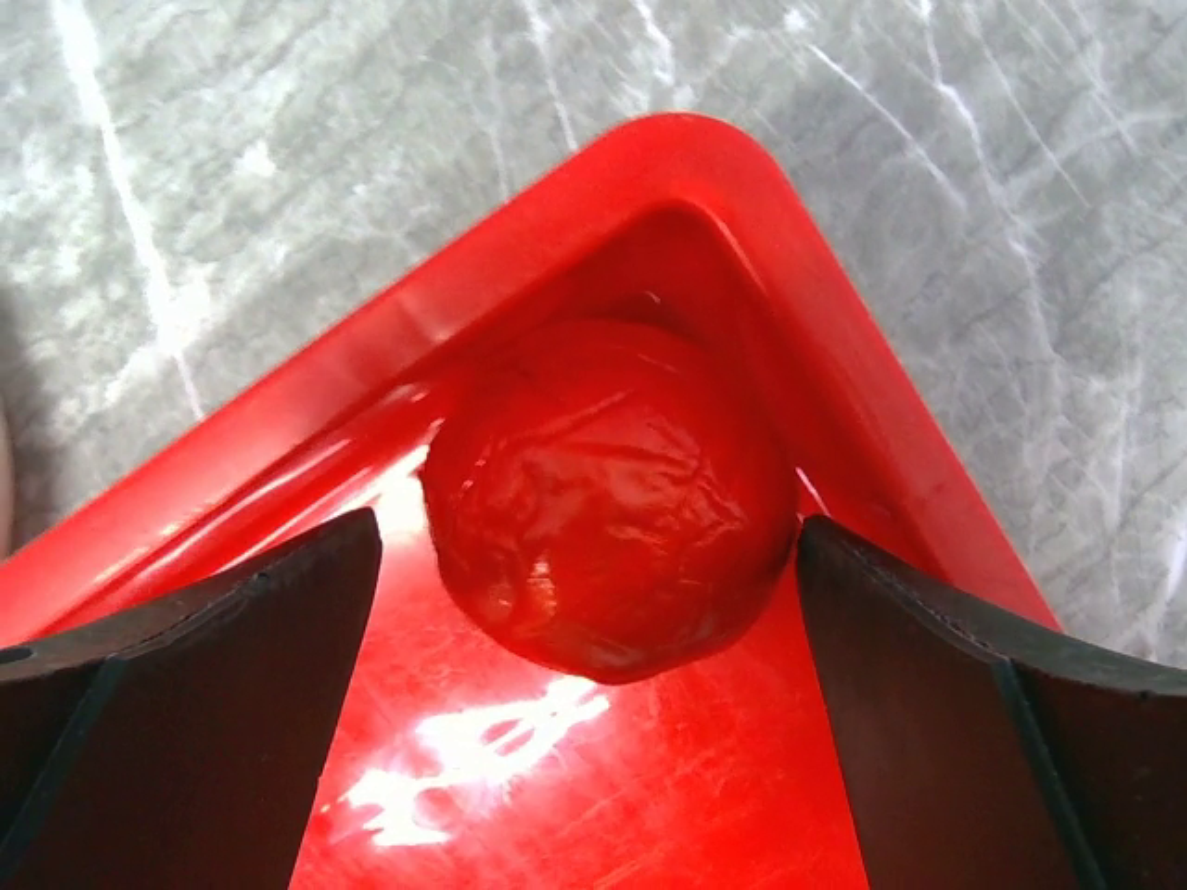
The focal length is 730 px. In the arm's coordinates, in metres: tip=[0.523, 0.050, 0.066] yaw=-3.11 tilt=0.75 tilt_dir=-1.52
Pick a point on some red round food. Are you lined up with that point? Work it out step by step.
Red round food: pixel (603, 503)
Going straight down, the gripper lands at: (582, 531)
Error right in the image: about 0.005 m
Error up in the image: about 0.012 m
Image right, in the arm's axes = (cos(yaw), sin(yaw)) = (cos(-3.11), sin(-3.11)) = (-1.000, -0.032)
Image up, in the arm's axes = (-sin(yaw), cos(yaw)) = (0.032, -1.000)
Move = error right * image right + error up * image up = 0.005 * (-1.000, -0.032) + 0.012 * (0.032, -1.000) = (-0.005, -0.012) m
Goal = tip + move = (0.523, 0.050) + (-0.005, -0.012) = (0.518, 0.038) m
Distance to move = sqrt((-0.005)^2 + (-0.012)^2) = 0.013 m
Lined up (within 0.02 m)? 0.013 < 0.02, so yes
